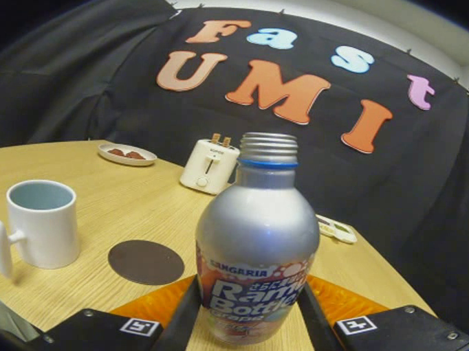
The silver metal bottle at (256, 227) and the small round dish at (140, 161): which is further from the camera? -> the small round dish
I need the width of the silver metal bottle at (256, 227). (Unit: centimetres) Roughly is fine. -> 6 centimetres
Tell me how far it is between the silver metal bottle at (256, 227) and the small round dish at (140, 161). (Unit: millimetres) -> 637 millimetres
